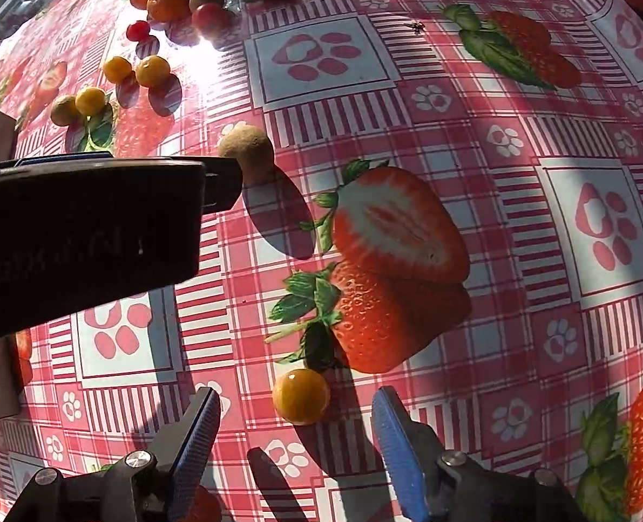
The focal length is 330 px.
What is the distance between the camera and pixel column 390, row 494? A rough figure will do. 11 cm
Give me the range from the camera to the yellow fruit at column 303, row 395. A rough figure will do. 11 cm
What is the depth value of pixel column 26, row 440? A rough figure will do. 14 cm
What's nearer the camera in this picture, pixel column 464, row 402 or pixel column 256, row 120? Pixel column 464, row 402
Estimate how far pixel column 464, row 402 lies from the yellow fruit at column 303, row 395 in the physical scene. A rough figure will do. 6 cm
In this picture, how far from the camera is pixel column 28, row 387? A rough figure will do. 14 cm
